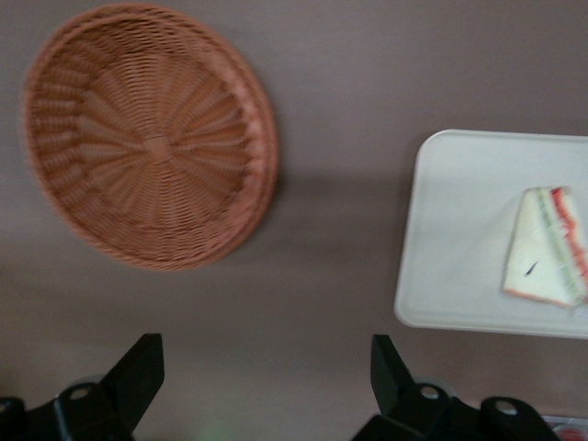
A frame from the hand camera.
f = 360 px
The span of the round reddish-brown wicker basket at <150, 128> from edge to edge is 28.9 cm.
